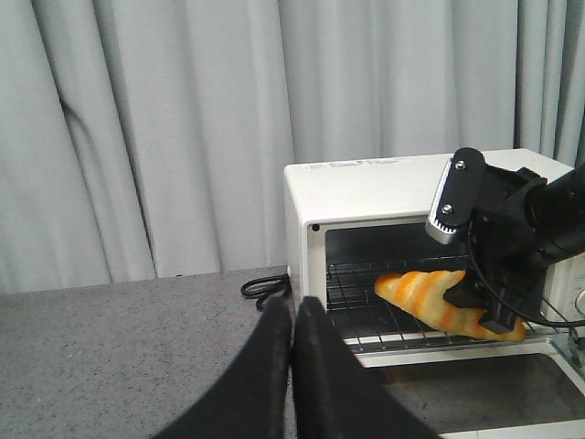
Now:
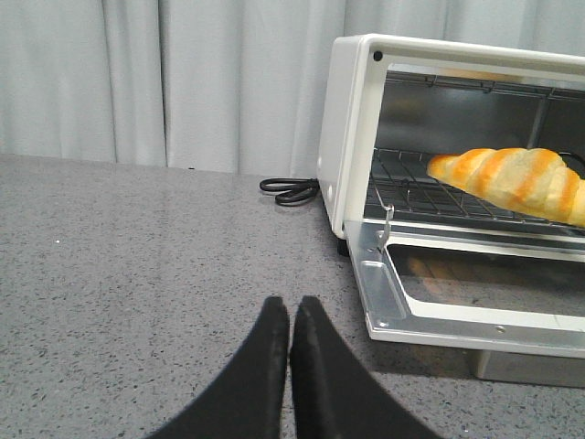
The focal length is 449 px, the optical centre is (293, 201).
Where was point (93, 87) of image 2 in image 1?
[81, 224]
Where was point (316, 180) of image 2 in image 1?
[288, 277]
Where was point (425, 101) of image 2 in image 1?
hidden
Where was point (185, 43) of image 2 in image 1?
[156, 175]
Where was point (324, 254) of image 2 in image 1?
hidden
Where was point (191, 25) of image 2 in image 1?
[159, 160]
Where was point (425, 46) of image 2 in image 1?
[351, 218]
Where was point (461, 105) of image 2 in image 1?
hidden
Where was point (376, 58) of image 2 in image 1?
[314, 229]
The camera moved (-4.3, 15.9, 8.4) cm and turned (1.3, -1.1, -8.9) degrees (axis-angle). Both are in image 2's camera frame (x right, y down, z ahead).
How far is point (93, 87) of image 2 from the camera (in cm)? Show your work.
Same point in image 1: (81, 224)
Lens distortion: small
With the camera's turn undone = (81, 224) rotated by (-1.3, 1.1, 8.9) degrees = (90, 202)
Shift in y = 202 - 87 = 115 px
Pixels from centre = 202 - 201 = 1 px
Depth = (focal length * move down - pixels from centre * move ahead) / shift = (449 * 15.9 - 1 * 8.4) / 115 = (7139.1 - 8.4) / 115 = 7130.7 / 115 = 62.0 cm
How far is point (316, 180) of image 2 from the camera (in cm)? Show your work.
Same point in image 1: (288, 277)
Lens distortion: small
With the camera's turn undone = (288, 277) rotated by (-1.3, 1.1, 8.9) degrees = (284, 286)
Shift in y = 286 - 180 = 106 px
Pixels from centre = 286 - 201 = 85 px
Depth = (focal length * move down - pixels from centre * move ahead) / shift = (449 * 15.9 - 85 * 8.4) / 106 = (7139.1 - 714) / 106 = 6425.1 / 106 = 60.6 cm
